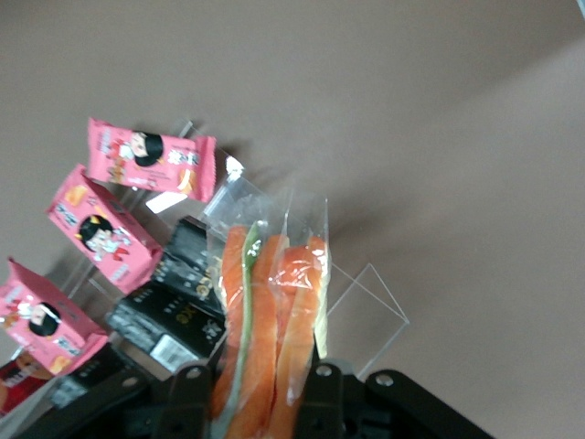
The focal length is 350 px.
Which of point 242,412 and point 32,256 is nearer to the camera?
point 242,412

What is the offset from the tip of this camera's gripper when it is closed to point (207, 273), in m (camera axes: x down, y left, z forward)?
(-0.015, 0.054, 0.099)

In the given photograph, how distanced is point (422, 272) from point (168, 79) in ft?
1.081

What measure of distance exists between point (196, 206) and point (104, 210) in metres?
0.087

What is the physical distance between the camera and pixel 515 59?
33.8cm

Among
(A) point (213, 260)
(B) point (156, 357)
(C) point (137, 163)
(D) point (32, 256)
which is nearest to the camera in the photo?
(A) point (213, 260)

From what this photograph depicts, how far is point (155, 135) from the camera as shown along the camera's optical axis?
0.301 m

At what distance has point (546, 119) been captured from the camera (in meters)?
0.341

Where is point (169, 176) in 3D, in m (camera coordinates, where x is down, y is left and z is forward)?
(-0.038, 0.110, 0.304)

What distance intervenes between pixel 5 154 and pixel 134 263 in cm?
21.6

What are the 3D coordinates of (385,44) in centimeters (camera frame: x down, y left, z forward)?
(-17.3, -8.7, 34.4)

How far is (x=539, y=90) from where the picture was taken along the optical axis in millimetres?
339

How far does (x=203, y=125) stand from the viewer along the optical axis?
363 millimetres

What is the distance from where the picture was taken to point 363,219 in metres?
0.362

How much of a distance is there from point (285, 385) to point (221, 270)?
2.18 inches

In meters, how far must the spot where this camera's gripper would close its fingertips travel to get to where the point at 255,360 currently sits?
0.040

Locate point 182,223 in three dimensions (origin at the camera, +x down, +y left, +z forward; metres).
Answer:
(0.003, 0.083, 0.256)

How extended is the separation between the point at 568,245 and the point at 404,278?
0.166 meters

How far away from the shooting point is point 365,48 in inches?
13.60

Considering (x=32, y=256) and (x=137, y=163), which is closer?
(x=137, y=163)

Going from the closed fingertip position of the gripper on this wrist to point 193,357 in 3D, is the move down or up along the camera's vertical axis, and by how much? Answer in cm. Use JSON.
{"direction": "down", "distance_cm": 3.9}

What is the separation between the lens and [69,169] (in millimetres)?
377

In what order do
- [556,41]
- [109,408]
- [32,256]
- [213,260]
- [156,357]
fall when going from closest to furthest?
[109,408]
[213,260]
[156,357]
[556,41]
[32,256]

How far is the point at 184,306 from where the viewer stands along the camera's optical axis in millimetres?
260

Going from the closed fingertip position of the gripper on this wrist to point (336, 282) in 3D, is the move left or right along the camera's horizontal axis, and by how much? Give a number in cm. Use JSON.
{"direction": "right", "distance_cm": 5.2}

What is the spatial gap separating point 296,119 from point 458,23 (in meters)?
0.181

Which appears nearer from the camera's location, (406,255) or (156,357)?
(156,357)
